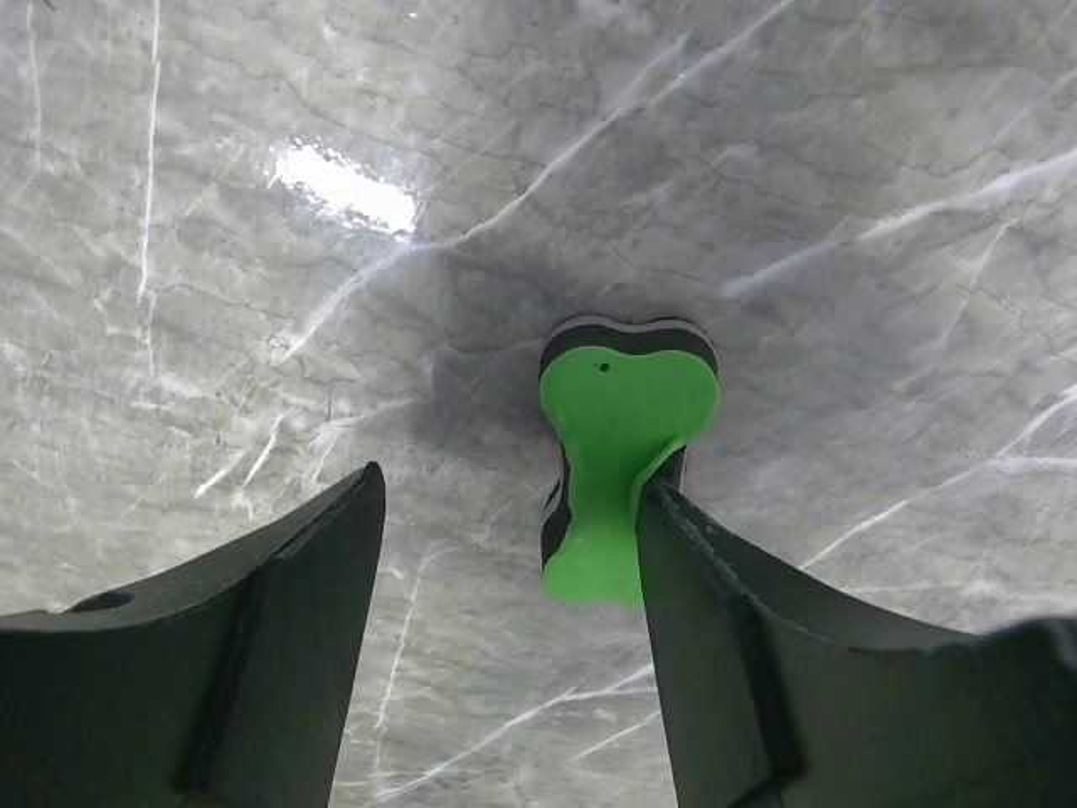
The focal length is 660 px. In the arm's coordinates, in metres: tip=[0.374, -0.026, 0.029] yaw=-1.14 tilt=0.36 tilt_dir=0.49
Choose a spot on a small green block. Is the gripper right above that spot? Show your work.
Small green block: at (620, 446)
Where the gripper would land: (515, 439)
Offset right in the picture ~ 0.024 m
Offset up in the picture ~ 0.013 m
Picture right, in the arm's axes = (cos(yaw), sin(yaw)) = (cos(-1.14), sin(-1.14)) = (0.418, -0.909)
Picture up, in the arm's axes = (-sin(yaw), cos(yaw)) = (0.909, 0.418)
Move = offset right * picture right + offset up * picture up = 0.024 * (0.418, -0.909) + 0.013 * (0.909, 0.418) = (0.022, -0.016) m
New position = tip + move = (0.374, -0.026) + (0.022, -0.016) = (0.396, -0.042) m
Length of the move = sqrt(0.022**2 + (-0.016)**2) = 0.027 m
Lined up (within 0.02 m)? 0.027 >= 0.02, so no
